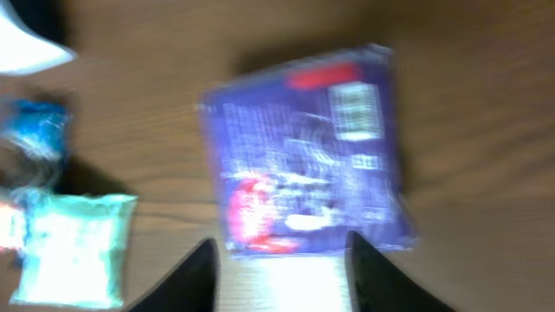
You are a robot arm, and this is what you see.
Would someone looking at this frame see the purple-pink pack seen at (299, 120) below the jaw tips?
no

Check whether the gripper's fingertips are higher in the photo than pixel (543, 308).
yes

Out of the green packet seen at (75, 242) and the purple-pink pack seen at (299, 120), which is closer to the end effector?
the purple-pink pack

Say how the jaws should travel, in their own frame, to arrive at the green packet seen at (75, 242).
left 19.2 cm, then down 11.6 cm, then forward 13.5 cm

